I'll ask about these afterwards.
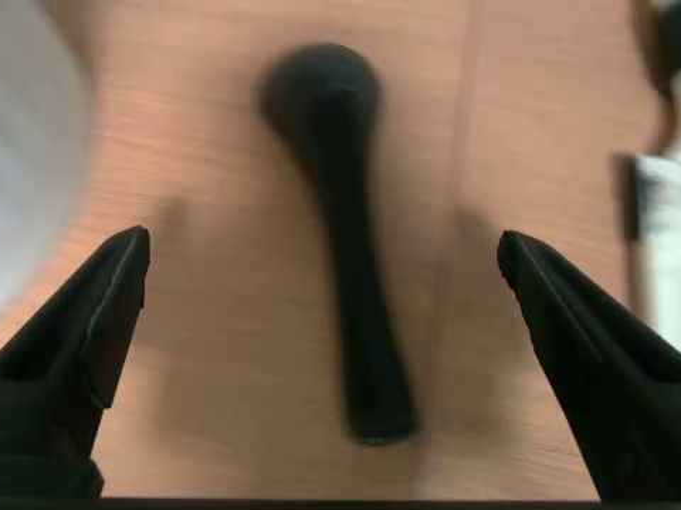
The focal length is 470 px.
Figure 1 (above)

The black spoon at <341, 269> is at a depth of 15.4 cm.
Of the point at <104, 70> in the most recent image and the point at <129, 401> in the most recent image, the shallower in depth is the point at <129, 401> in the most recent image.
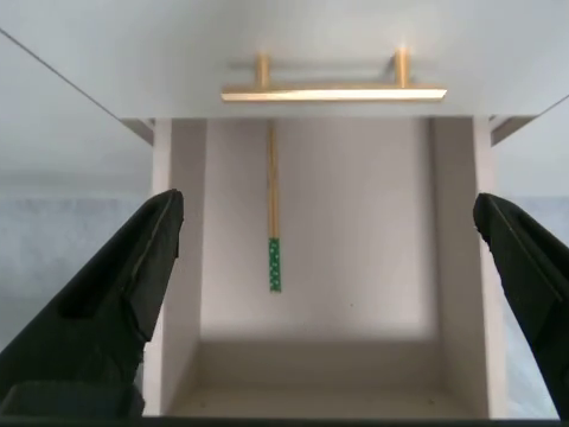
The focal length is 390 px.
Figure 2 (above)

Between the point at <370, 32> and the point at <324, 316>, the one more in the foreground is the point at <370, 32>.
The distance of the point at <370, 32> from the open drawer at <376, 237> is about 29.8 cm.
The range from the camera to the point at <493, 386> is 36.1 cm.
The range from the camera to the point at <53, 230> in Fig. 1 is 15.8 cm.
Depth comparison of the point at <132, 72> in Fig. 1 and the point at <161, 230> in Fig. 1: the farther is the point at <132, 72> in Fig. 1.
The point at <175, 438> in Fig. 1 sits 14.2 cm from the camera.
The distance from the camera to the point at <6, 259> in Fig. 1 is 15.4 cm.
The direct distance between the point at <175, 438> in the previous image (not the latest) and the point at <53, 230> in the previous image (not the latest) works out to 8.7 cm.
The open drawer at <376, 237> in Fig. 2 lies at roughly 50.4 cm from the camera.
